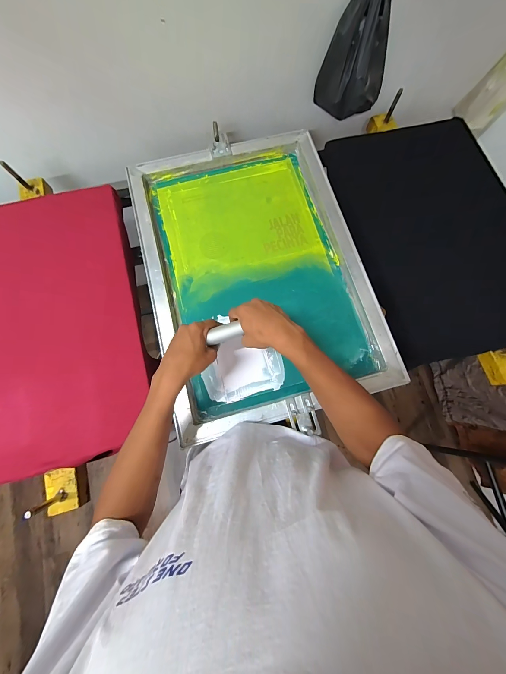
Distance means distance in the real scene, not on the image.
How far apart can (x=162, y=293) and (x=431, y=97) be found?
113.4 cm

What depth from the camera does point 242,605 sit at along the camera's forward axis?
16.7cm

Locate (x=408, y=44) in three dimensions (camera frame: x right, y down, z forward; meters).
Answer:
(0.503, -0.947, 0.811)

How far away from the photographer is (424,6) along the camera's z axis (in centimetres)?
74.3

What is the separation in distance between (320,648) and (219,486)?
167 mm

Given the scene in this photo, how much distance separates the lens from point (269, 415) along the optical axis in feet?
1.59

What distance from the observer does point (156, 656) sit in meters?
0.15

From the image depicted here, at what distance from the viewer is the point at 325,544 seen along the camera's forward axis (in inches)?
7.58

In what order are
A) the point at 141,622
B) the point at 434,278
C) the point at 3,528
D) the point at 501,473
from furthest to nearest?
1. the point at 3,528
2. the point at 501,473
3. the point at 434,278
4. the point at 141,622

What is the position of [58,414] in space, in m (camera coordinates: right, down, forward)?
(-0.384, 0.152, 0.494)

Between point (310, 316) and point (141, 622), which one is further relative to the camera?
point (310, 316)

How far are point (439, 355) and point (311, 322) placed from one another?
300 mm

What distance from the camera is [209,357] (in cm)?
39.8

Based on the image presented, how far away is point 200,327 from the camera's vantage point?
0.41 m

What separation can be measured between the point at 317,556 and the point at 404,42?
1355mm

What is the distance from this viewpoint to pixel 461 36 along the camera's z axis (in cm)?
74.3

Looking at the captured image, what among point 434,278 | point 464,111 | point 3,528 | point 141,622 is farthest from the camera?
point 3,528

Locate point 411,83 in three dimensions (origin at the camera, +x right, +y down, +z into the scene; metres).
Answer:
(0.548, -0.879, 0.868)

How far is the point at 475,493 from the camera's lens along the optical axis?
1222 mm

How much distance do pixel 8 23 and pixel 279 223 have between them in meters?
0.76

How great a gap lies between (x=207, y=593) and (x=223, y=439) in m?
0.25

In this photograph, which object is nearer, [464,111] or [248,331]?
[248,331]

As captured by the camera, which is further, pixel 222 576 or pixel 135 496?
pixel 135 496
